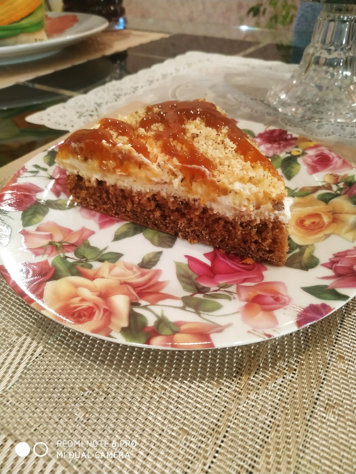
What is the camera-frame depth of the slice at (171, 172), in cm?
17.3
